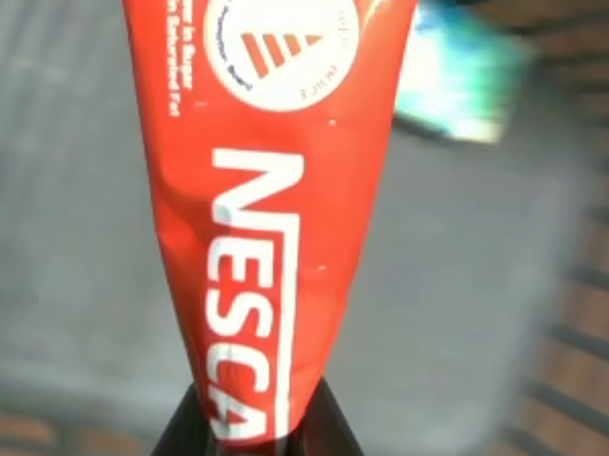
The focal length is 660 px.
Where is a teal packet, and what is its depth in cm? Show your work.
Pixel: (461, 68)
Opposite edges: (441, 135), (476, 20)
Apparent size = sqrt((476 - 441)^2 + (135 - 20)^2) = 120 px
Physical size: about 5.5 cm
Distance from the camera = focal length * physical size / apparent size = 660 * 5.5 / 120 = 30.2 cm
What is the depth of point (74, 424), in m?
0.278
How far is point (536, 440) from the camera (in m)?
0.358
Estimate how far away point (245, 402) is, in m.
0.070
